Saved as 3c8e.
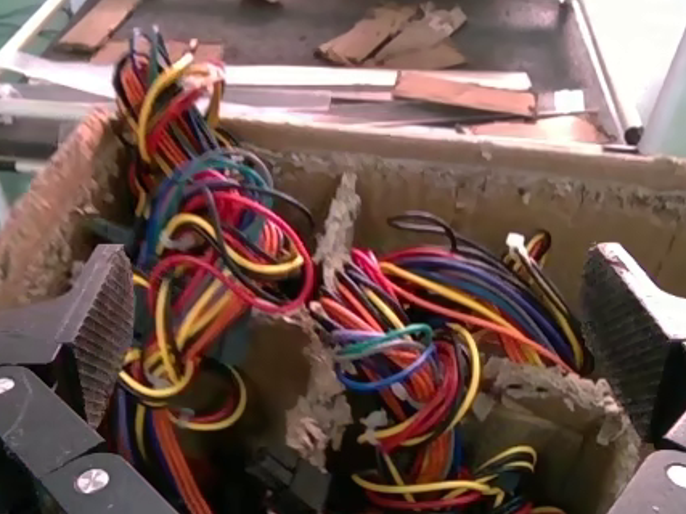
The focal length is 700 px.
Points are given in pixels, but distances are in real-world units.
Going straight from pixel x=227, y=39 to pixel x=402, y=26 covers 0.35m.
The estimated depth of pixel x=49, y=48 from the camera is 1.36m.
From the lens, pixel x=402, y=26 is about 1.40m away.
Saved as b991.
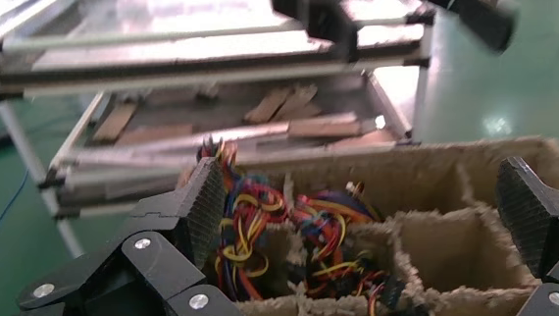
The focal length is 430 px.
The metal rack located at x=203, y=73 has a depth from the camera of 1.09m.
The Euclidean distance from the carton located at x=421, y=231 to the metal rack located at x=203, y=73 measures 0.81m.
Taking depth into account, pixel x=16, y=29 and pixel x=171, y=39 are 0.42m apart.
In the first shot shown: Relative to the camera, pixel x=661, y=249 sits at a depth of 0.28m.
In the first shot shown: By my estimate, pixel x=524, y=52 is 1.37m from the camera.
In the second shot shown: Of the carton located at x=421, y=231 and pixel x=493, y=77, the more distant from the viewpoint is pixel x=493, y=77.
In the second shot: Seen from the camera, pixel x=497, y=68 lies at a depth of 2.91m.
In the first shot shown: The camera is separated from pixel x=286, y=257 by 0.20m.
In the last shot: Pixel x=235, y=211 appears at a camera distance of 0.37m.
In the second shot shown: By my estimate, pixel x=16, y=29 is 1.16m from the camera.
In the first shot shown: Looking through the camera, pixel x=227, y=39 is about 1.37m away.
